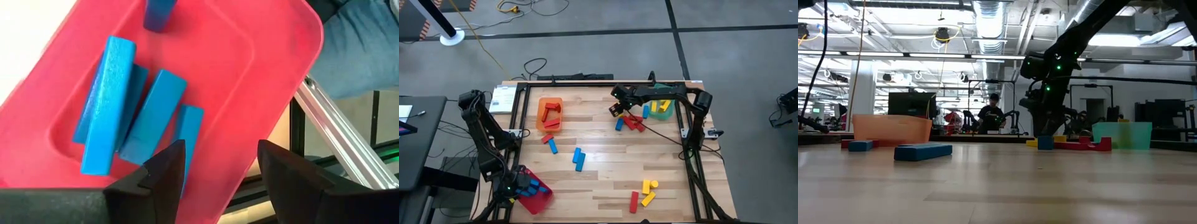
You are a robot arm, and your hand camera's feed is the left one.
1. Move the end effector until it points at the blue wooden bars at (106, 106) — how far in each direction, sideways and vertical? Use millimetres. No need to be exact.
59 mm to the left; 24 mm up.
